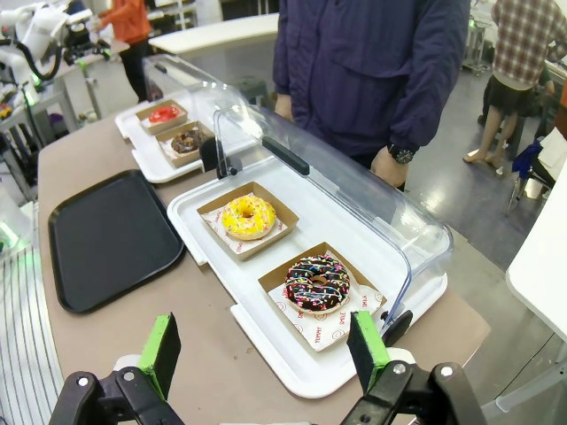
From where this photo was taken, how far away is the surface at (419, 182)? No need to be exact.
78 in
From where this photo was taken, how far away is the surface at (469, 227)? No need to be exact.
66 in
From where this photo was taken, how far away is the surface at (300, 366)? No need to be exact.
15 in
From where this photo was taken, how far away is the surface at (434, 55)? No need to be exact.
21 in
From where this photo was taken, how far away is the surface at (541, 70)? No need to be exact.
54 in
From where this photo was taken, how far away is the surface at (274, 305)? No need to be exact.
18 in
